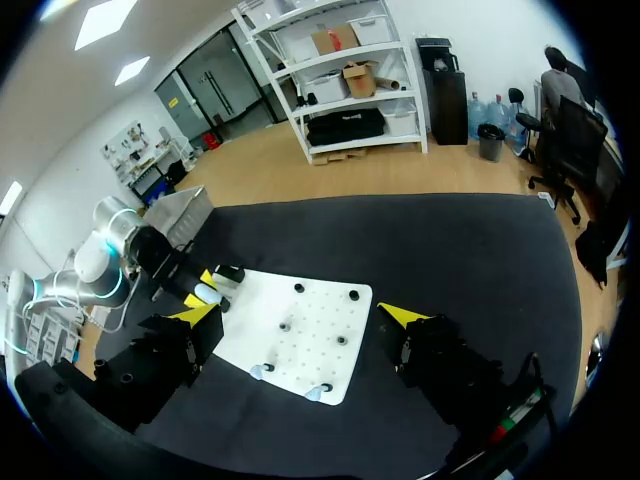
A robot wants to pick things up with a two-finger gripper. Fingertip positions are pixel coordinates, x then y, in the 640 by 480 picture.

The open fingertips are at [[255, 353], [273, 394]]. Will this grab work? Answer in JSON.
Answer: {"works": true}

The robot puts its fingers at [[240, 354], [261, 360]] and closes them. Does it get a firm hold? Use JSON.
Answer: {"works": false, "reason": "finger_hits_object"}

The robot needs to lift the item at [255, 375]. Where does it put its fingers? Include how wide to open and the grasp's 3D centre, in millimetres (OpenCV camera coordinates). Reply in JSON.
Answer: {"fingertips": [[259, 387], [270, 354]], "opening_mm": 49, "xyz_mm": [-54, 175, 226]}

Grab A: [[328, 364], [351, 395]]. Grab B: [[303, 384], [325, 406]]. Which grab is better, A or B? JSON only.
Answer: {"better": "B", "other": "misses"}

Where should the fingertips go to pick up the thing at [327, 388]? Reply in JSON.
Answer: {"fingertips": [[306, 378], [329, 407]]}

